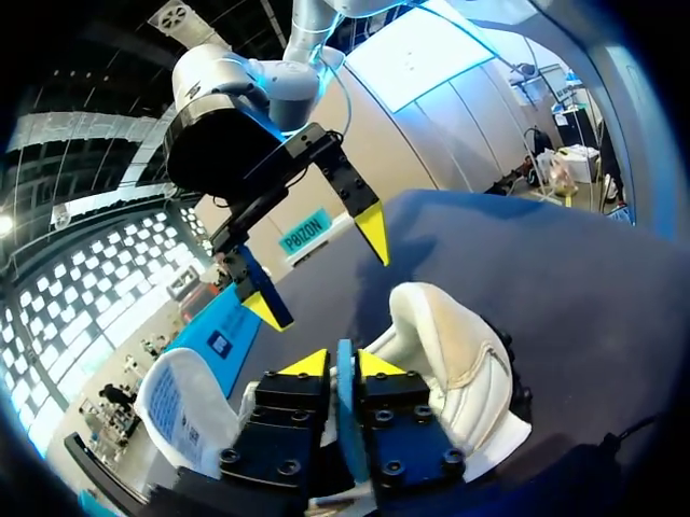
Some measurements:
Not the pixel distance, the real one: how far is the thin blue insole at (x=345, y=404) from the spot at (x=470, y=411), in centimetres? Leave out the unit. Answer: 5.2
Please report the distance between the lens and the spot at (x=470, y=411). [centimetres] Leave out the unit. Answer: 6.1
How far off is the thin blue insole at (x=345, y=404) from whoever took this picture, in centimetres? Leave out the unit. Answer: 8.6
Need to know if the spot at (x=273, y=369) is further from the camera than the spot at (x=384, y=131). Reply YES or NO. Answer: NO
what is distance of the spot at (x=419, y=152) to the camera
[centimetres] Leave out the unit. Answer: 181.1
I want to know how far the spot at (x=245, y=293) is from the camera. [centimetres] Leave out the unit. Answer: 16.1
